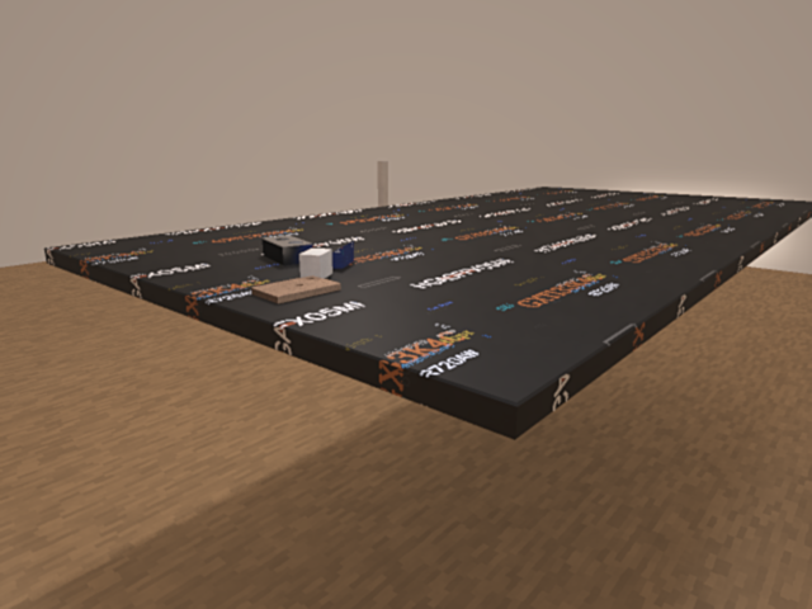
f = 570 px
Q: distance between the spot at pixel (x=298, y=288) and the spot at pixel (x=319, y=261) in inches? About 3 in
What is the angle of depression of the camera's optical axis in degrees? About 16 deg
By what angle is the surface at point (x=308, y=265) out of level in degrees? About 90 deg
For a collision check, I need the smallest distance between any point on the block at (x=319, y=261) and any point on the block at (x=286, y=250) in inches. About 3 in
